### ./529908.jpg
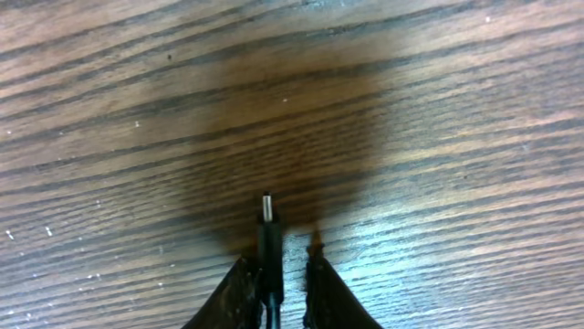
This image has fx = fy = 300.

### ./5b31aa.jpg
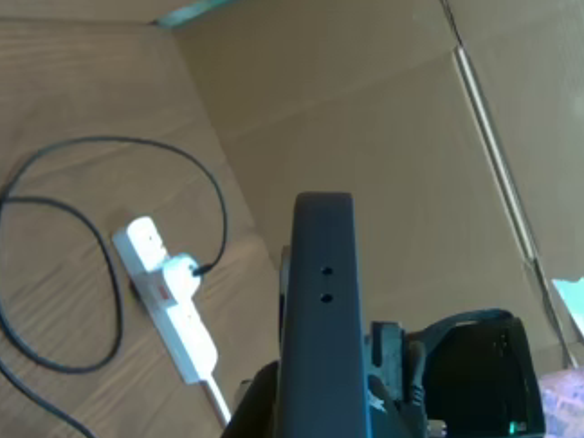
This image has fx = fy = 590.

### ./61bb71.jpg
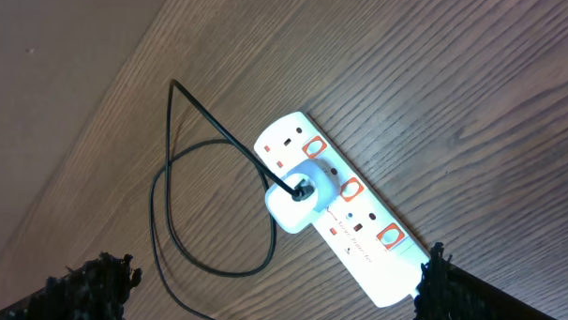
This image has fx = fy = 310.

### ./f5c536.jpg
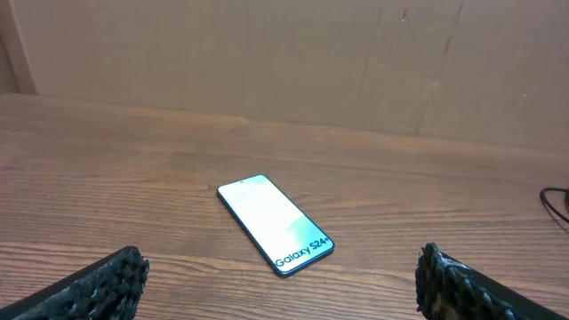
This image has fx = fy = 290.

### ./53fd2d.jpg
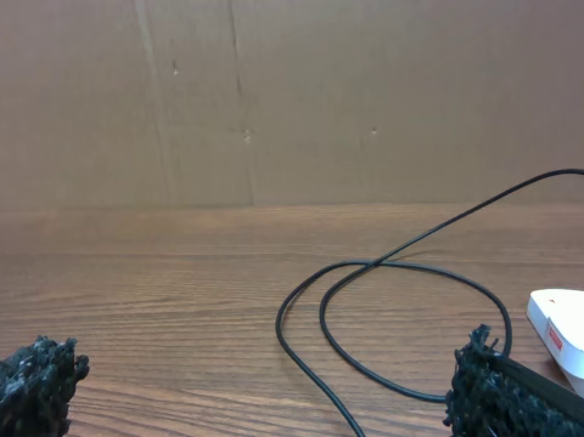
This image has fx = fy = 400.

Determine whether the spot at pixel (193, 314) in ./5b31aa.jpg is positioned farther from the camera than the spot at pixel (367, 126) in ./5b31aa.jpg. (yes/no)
no
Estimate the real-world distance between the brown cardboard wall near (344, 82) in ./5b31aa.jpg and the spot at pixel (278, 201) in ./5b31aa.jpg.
Just about 0.244 m.
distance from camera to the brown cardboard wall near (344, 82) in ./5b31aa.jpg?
Approximately 0.977 m.
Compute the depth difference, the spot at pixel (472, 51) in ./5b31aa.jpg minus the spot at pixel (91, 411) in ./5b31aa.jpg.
Something like 0.341 m.
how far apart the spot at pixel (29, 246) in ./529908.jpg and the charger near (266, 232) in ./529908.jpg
It's about 0.080 m.
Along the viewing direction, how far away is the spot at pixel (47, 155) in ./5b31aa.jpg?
0.630 m from the camera.
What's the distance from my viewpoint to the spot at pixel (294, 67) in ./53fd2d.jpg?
Estimated at 0.567 m.
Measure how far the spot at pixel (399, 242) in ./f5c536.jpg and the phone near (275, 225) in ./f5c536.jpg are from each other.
Approximately 0.151 m.
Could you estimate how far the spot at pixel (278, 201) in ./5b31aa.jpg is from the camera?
Depth: 1.065 m.
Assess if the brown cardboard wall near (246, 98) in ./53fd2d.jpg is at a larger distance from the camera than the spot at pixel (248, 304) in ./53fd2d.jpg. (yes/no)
yes
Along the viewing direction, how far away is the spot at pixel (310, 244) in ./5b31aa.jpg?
The camera is 0.101 m from the spot at pixel (310, 244) in ./5b31aa.jpg.
